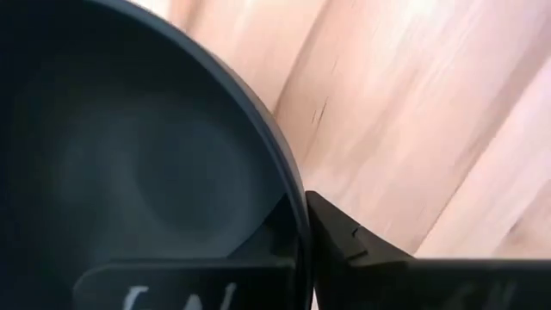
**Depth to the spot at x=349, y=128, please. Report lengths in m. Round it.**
0.19 meters

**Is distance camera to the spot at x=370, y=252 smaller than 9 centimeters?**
Yes

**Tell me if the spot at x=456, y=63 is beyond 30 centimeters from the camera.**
No

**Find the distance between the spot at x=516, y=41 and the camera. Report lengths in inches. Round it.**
7 inches

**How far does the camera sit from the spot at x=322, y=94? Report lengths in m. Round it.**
0.19 meters

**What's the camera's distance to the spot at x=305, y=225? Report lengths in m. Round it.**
0.08 meters

